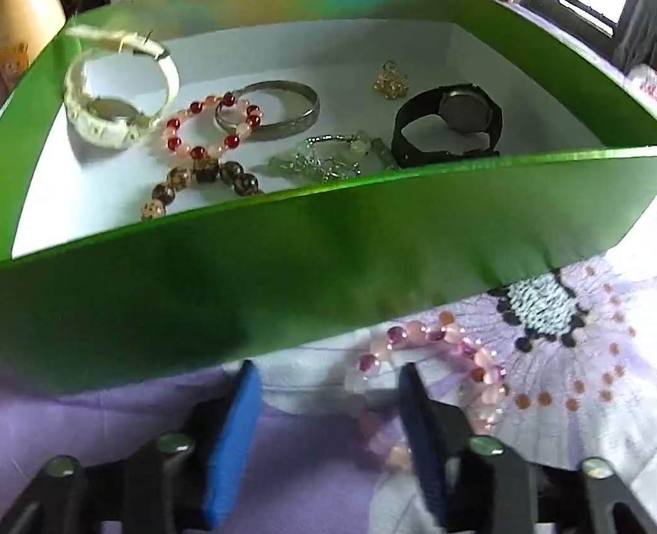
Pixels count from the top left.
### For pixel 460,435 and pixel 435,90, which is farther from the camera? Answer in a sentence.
Pixel 435,90 lies farther out.

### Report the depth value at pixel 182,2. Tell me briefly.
Depth: 7.3in.

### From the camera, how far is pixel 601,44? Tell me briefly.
Approximately 67.4in.

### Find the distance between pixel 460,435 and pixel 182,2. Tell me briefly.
10.1in

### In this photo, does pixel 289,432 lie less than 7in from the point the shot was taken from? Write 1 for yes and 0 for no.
1

